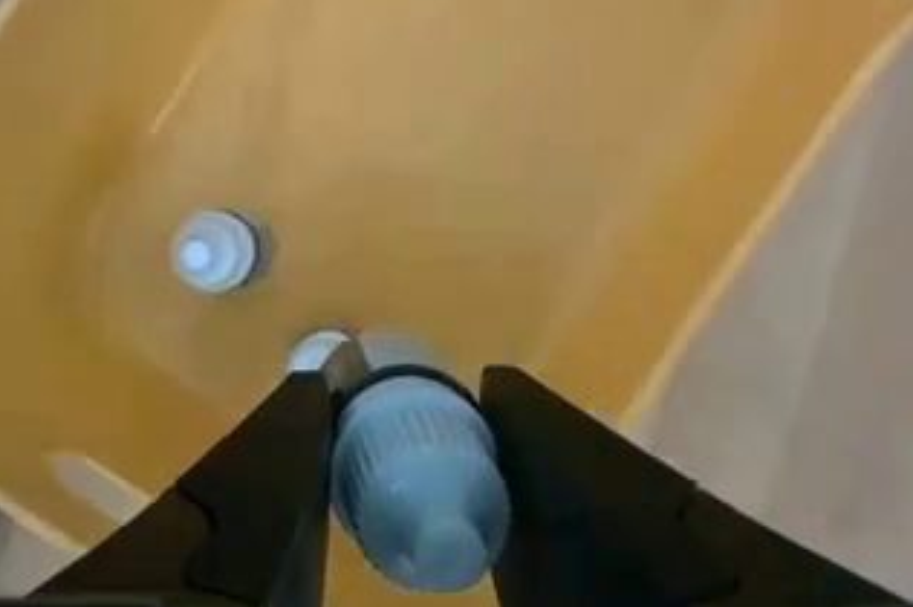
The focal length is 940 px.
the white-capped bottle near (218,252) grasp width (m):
0.019
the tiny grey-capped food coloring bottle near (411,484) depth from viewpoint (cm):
8.3
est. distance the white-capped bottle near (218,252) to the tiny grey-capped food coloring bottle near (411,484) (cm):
12.2
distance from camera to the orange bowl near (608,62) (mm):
234
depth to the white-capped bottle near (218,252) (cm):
20.0
